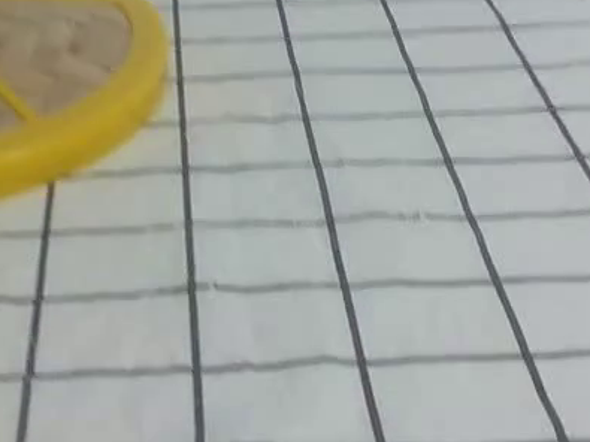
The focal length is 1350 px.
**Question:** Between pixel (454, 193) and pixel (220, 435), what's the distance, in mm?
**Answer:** 155 millimetres.

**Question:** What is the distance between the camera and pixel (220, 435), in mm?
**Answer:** 365 millimetres.

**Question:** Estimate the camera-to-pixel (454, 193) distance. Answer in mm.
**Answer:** 482 millimetres.

